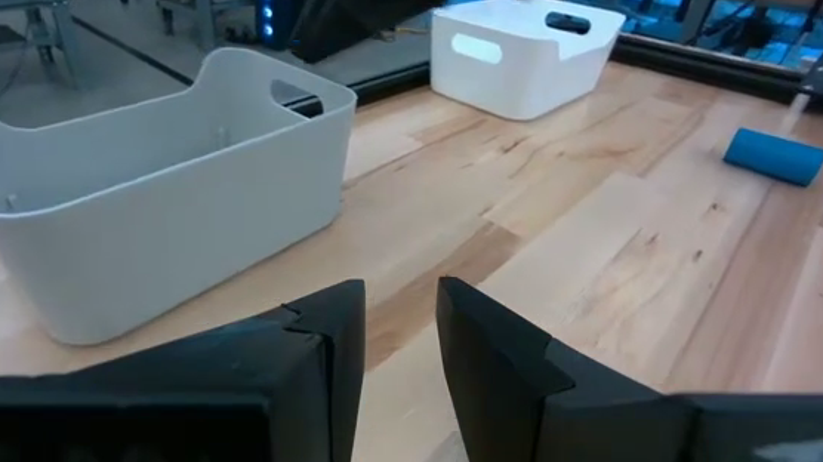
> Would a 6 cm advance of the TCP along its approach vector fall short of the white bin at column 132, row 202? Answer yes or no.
Yes
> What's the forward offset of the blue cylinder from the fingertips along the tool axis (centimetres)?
~28.8 cm
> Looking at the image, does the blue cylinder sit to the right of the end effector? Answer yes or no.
Yes
